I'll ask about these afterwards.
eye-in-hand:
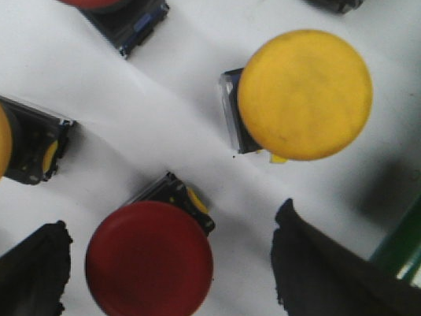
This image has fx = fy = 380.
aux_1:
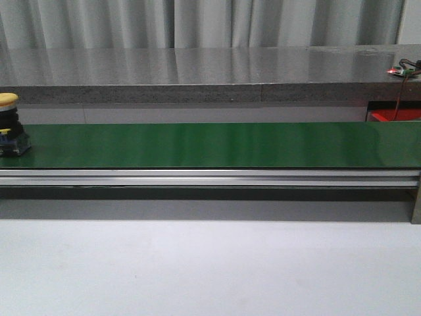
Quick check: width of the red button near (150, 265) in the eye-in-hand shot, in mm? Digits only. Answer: 38
